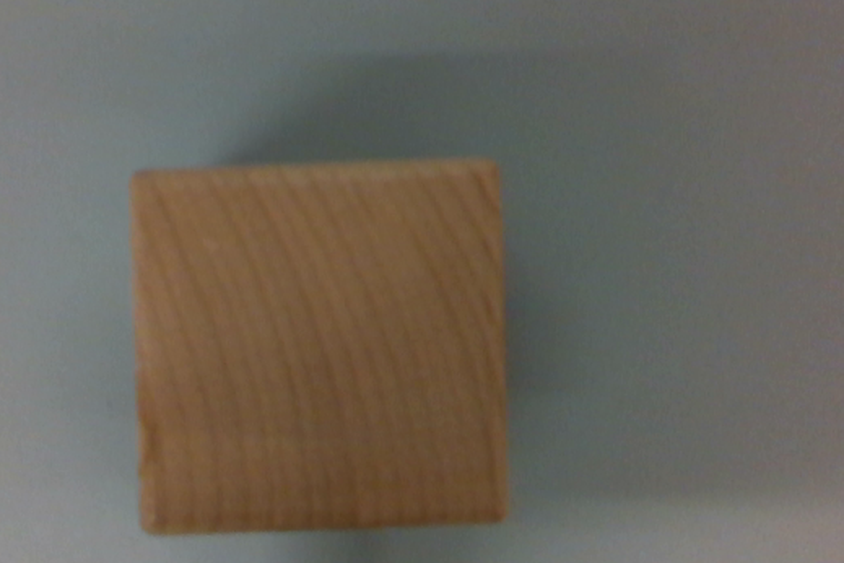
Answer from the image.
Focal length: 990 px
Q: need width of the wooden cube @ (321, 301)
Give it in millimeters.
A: 43 mm.
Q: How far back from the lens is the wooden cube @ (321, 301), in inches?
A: 4.5 in.
